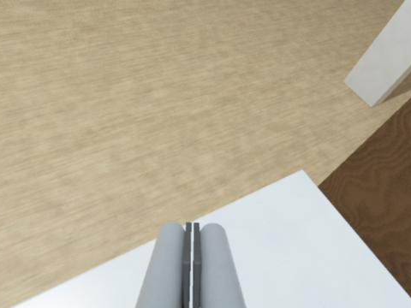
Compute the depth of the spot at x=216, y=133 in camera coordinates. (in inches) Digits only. 54.1
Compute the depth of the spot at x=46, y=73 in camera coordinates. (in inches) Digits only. 53.0
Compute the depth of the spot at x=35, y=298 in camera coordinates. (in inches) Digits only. 9.6
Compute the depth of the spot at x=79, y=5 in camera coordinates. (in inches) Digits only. 66.7
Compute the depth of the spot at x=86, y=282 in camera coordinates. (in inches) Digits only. 10.2
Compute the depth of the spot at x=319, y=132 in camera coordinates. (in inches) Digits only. 60.2
